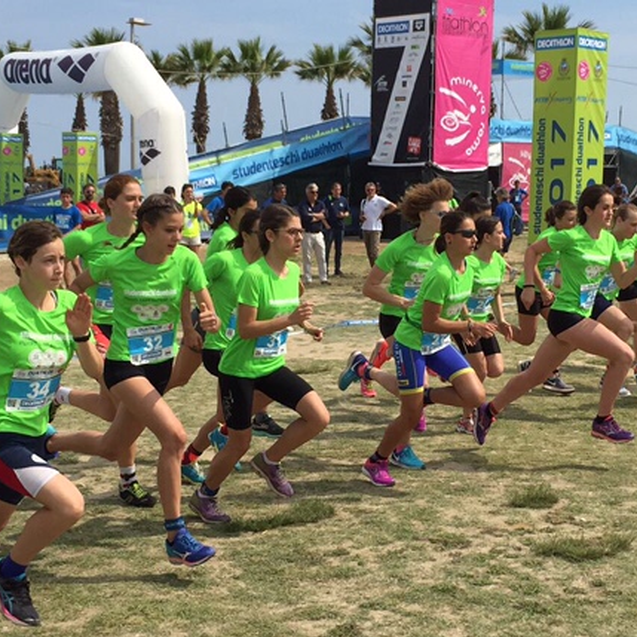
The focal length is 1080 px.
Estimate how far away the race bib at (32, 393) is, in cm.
474.6
